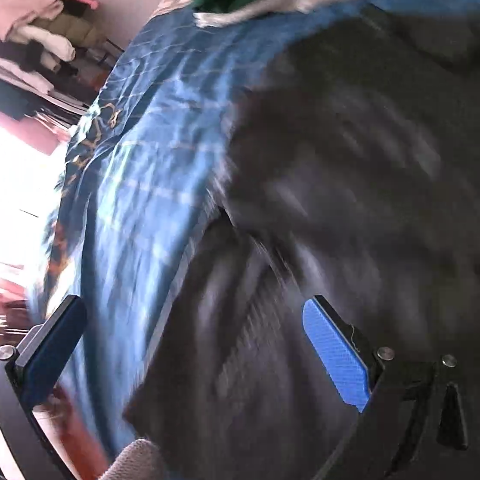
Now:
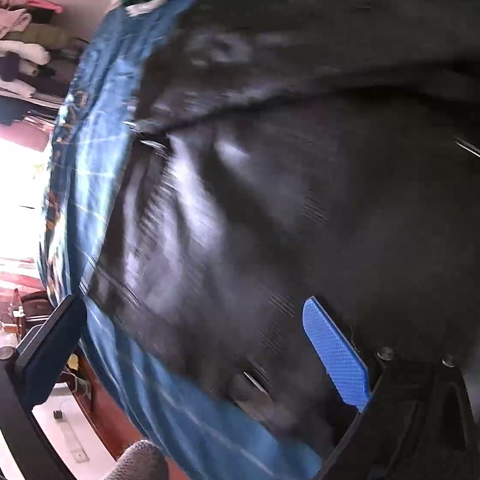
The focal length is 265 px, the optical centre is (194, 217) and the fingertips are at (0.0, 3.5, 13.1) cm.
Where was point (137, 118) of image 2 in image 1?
[229, 193]
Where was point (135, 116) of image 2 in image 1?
[224, 189]
